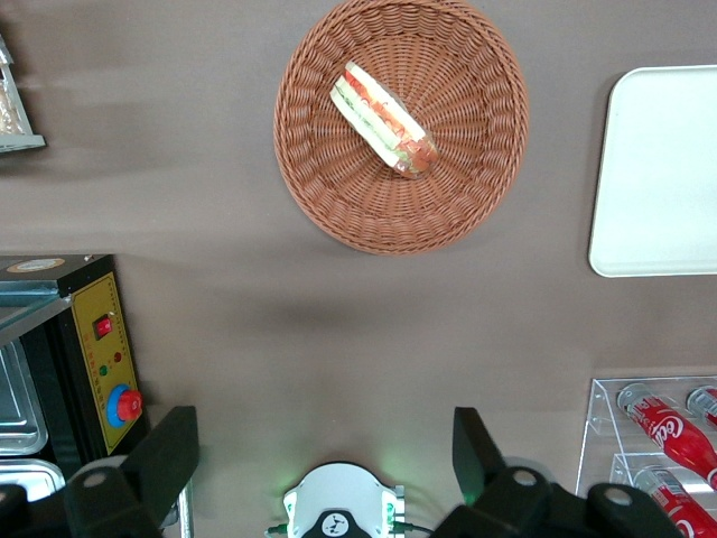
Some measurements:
Of the two, the cream tray and the sandwich, the one nearest the camera is the sandwich.
From the lens, the yellow panel is about fifty-eight centimetres away.
From the viewpoint of this photo, the round reddish-brown basket is fifty-seven centimetres away.
In reality, the sandwich is five centimetres wide.
The actual distance between the round reddish-brown basket at (337,189) and the sandwich at (383,119) is close to thirteen centimetres.
